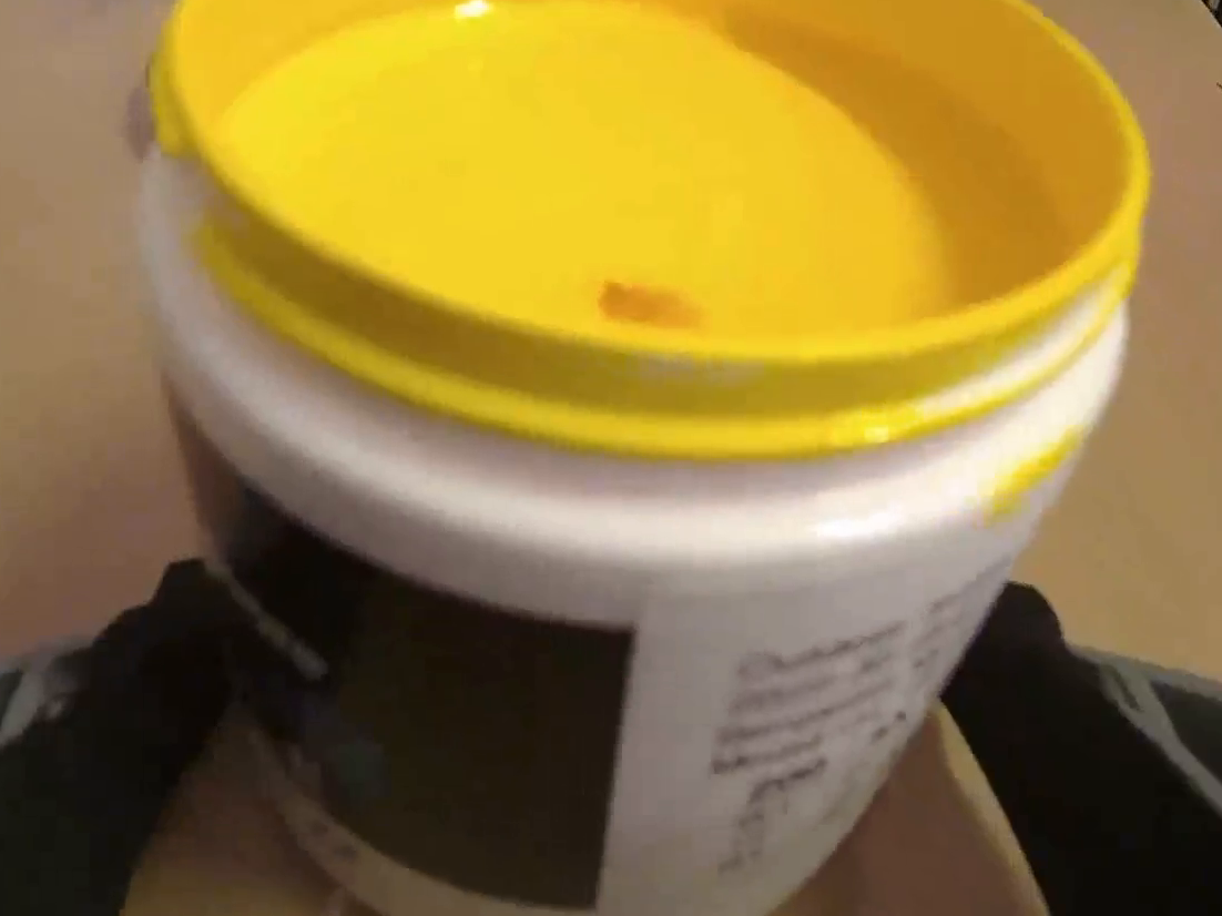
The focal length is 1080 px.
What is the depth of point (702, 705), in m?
0.07
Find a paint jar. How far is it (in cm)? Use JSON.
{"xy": [599, 434], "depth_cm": 5.5}
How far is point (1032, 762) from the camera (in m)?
0.09
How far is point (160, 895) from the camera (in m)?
0.10
